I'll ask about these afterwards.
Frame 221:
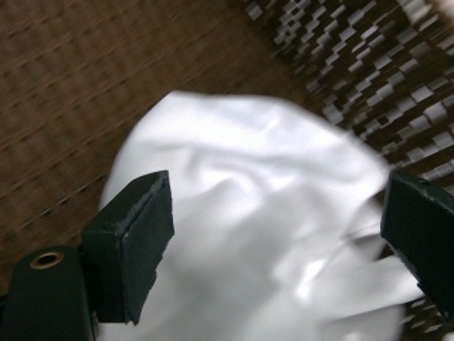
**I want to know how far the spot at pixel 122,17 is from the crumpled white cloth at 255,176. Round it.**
Estimated: 6 inches.

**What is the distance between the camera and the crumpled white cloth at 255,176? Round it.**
Depth: 8 inches.

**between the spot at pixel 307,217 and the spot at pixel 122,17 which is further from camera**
Farther: the spot at pixel 122,17

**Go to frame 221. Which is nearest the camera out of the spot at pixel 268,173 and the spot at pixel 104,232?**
The spot at pixel 104,232 sits closer.

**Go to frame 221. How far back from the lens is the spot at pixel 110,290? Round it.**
Close to 3 inches.

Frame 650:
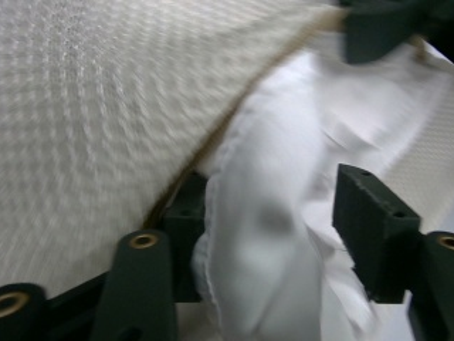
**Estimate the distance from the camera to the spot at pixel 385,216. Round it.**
3 inches.

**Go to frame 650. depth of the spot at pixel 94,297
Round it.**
Roughly 3 inches.

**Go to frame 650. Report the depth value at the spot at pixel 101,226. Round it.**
5 inches or so.

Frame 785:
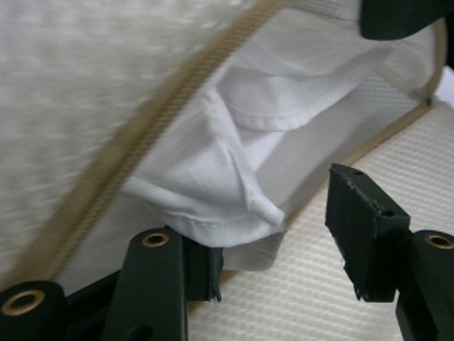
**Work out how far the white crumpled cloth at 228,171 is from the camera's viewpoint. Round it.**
Looks like 3 inches.

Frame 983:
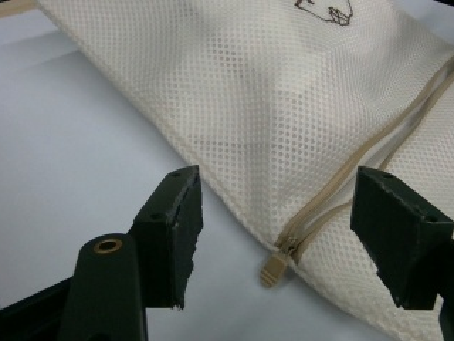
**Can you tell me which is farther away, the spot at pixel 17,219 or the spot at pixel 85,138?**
It's the spot at pixel 85,138.

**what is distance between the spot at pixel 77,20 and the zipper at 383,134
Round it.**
Around 9 inches.

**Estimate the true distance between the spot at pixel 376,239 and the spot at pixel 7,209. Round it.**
Close to 8 inches.

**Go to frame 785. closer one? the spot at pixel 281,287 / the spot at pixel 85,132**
Closer: the spot at pixel 85,132

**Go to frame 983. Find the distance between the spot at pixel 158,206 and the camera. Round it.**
I'd say 3 inches.

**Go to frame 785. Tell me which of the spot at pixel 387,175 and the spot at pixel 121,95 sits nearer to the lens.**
Closer: the spot at pixel 121,95

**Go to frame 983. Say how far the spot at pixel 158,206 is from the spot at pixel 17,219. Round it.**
Best guess: 6 inches.

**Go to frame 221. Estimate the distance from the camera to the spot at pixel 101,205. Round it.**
Depth: 8 inches.

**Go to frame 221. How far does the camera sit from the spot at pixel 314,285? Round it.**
It's roughly 7 inches from the lens.

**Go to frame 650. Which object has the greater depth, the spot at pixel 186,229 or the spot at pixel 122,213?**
My answer is the spot at pixel 122,213.

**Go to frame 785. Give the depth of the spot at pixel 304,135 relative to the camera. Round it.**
Close to 8 inches.

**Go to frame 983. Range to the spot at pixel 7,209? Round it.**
About 8 inches from the camera.

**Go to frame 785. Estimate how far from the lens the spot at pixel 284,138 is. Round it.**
7 inches or so.

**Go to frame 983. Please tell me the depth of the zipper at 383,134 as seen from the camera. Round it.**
Maybe 8 inches.

